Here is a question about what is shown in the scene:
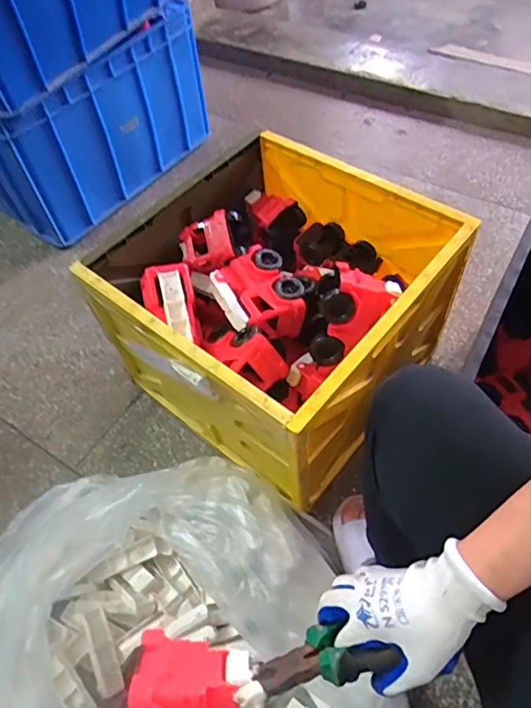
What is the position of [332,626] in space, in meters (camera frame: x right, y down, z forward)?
(0.058, 0.236, 0.441)

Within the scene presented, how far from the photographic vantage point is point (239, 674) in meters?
0.42

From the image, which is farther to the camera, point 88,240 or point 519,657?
point 88,240

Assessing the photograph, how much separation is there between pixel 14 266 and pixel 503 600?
4.177 feet

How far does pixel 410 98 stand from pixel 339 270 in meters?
1.05

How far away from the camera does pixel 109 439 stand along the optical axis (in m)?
0.97

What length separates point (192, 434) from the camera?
3.180 feet

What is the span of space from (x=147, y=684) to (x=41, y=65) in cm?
103.0

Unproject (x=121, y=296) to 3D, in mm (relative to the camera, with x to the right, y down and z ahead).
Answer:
(-199, -79, 703)

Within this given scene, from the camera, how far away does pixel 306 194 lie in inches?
37.17

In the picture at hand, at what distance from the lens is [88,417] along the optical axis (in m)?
1.02

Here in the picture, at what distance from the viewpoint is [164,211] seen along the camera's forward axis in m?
0.84

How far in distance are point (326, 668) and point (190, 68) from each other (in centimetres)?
137.8

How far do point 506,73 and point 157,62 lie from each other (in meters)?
1.01

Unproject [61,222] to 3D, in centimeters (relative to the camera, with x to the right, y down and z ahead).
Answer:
(-49.2, -31.6, 122.4)

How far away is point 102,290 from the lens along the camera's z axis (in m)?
0.72

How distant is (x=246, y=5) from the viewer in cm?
193.6

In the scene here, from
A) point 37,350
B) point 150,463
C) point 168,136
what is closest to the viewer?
point 150,463

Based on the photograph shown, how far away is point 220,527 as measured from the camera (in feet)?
2.44

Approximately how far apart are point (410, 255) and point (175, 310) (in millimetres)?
415

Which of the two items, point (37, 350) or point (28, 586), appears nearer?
point (28, 586)

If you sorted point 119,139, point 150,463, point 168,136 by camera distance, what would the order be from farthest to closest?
1. point 168,136
2. point 119,139
3. point 150,463
